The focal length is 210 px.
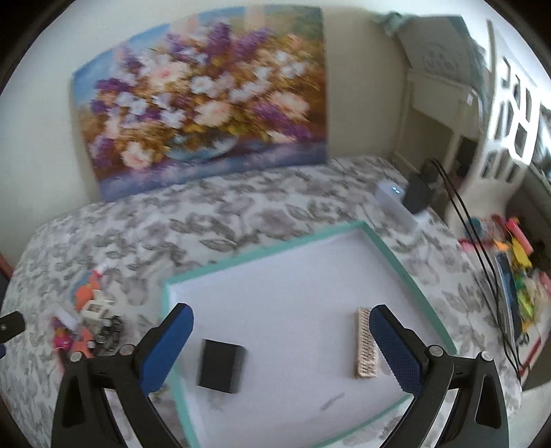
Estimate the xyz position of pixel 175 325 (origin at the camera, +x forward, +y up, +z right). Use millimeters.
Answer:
(84, -38, -48)

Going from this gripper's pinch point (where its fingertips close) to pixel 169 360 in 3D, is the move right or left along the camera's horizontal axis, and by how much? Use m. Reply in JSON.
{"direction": "left", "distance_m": 0.050}

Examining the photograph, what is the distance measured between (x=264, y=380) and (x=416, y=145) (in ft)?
2.075

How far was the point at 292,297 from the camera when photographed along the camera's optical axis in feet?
0.815

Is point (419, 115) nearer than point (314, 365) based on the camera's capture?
No

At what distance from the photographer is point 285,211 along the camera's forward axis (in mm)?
354

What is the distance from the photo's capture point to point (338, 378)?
0.181 m

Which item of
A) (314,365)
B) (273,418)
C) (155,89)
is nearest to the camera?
(273,418)

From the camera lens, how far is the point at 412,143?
466 millimetres

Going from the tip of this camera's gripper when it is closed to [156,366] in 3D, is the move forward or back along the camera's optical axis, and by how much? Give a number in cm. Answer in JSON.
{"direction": "back", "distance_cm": 6.6}

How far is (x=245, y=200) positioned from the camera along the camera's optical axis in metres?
0.379

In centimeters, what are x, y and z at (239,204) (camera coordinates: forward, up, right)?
(37.2, 6.9, -7.1)

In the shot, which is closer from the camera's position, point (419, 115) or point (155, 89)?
point (155, 89)

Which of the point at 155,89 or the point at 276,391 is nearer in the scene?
the point at 276,391

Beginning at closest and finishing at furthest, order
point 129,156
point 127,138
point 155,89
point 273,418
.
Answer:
point 273,418 < point 155,89 < point 127,138 < point 129,156

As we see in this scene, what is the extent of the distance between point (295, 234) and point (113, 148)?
1.517 feet

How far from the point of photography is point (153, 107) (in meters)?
0.318

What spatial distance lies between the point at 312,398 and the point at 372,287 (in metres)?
0.154

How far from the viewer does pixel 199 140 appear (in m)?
0.388

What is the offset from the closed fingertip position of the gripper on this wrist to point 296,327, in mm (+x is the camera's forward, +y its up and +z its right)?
(93, -58, 18)

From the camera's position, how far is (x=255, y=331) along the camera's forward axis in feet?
0.724

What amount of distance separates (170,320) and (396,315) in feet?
0.802

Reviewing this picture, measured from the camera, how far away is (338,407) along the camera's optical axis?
16.0 cm

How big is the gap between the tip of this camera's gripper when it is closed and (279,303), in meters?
0.119

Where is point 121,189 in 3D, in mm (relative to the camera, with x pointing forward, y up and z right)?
(409, 135, -396)

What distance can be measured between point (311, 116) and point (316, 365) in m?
0.444

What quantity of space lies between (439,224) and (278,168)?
1.210ft
